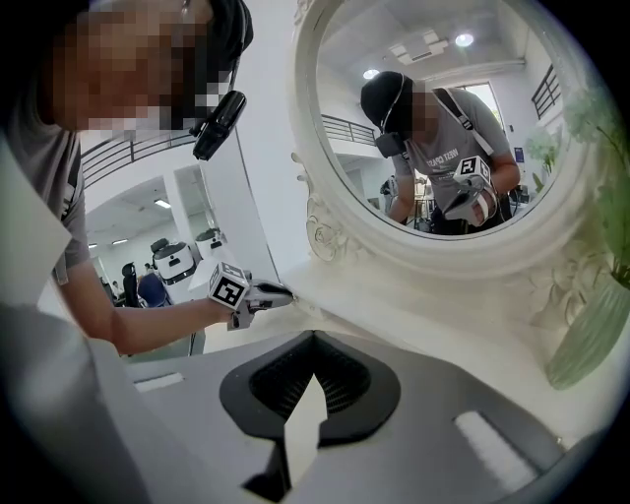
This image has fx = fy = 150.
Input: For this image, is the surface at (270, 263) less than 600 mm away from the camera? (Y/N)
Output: N.
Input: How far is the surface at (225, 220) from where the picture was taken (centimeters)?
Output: 79 cm.
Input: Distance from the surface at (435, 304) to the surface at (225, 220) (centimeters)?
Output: 100 cm.
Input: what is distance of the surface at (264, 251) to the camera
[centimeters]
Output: 96 cm.
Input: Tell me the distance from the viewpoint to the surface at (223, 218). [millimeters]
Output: 787 mm.
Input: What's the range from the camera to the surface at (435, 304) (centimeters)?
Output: 25 cm.
